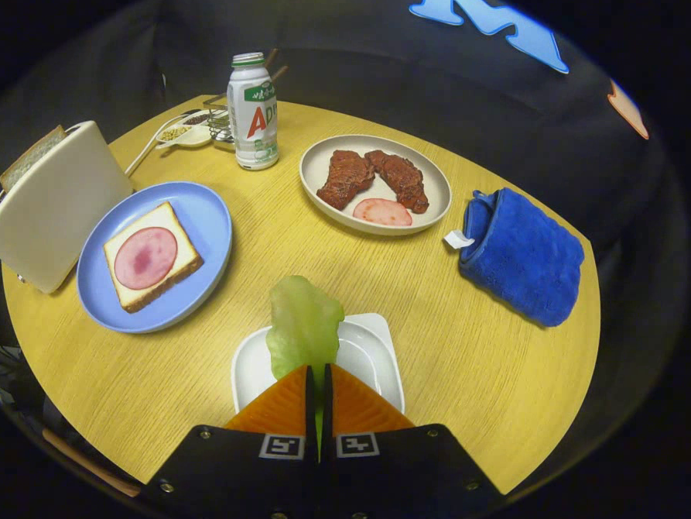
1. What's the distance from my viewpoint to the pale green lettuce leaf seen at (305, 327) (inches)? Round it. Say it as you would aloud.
Six inches.
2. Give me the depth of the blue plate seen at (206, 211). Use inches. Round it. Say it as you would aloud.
Ten inches.
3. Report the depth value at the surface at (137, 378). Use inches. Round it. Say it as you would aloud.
Six inches.
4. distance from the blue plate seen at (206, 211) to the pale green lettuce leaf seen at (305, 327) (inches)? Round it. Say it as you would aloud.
Eight inches.
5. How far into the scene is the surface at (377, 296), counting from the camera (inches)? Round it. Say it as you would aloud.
Ten inches.
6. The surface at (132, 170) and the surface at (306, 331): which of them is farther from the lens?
The surface at (132, 170).
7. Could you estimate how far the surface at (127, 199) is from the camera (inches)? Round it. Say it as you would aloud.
Nine inches.
